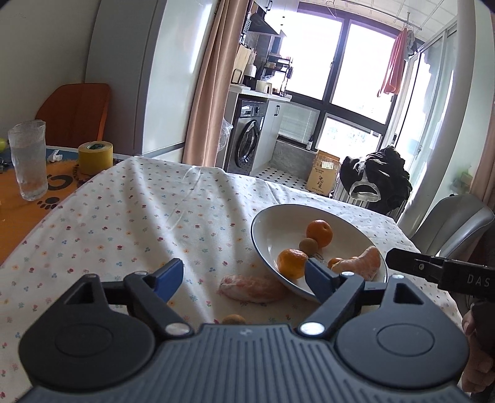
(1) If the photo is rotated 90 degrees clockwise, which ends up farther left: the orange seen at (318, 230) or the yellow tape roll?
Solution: The orange.
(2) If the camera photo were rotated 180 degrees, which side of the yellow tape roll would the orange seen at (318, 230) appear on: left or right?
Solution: Left.
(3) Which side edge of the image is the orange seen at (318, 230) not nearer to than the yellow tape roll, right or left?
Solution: Left.
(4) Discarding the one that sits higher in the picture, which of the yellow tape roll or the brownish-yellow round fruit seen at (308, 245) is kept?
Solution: The brownish-yellow round fruit.
